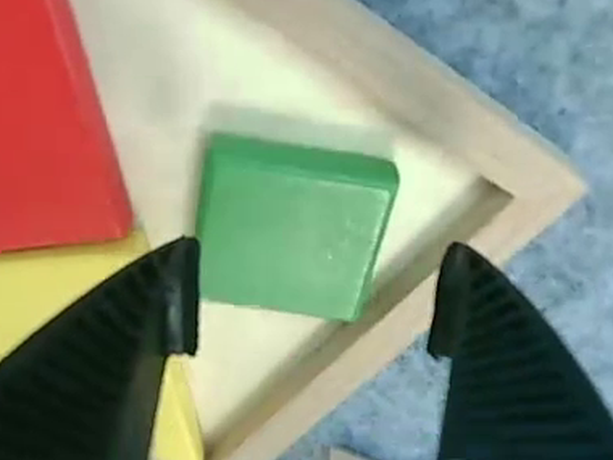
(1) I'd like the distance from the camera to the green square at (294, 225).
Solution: 135 mm
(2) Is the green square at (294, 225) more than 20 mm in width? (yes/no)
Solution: yes
